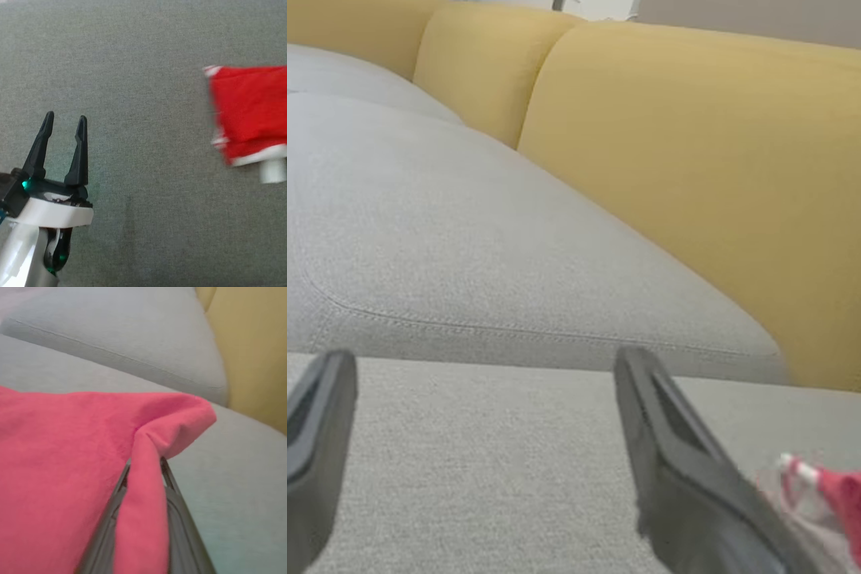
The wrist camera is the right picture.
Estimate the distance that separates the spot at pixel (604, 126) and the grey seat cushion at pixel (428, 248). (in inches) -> ~29.3 in
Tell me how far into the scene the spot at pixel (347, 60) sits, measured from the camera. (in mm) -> ~2213 mm
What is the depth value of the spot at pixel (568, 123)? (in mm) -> ~1412 mm
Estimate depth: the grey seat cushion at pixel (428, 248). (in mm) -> ~613 mm
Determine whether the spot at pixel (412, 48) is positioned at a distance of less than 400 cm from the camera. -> yes
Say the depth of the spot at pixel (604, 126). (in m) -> ~1.281 m
